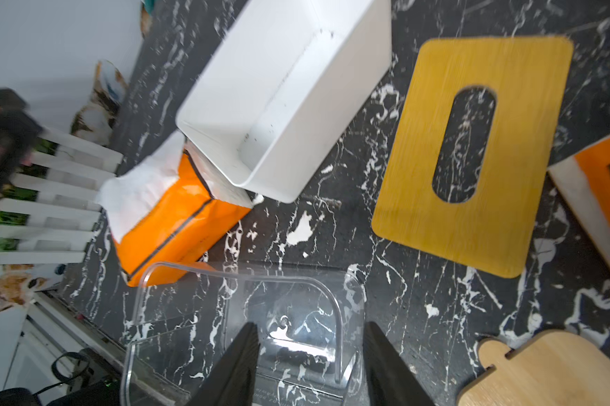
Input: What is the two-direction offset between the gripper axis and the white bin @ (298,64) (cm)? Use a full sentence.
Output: To center the white bin @ (298,64) on the tool axis, the gripper moves 2.1 cm to the left and 10.0 cm up.
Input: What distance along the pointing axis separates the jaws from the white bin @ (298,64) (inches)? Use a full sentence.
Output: Along the gripper's pointing direction, the white bin @ (298,64) lies ahead of the fingertips by 12.1 in.
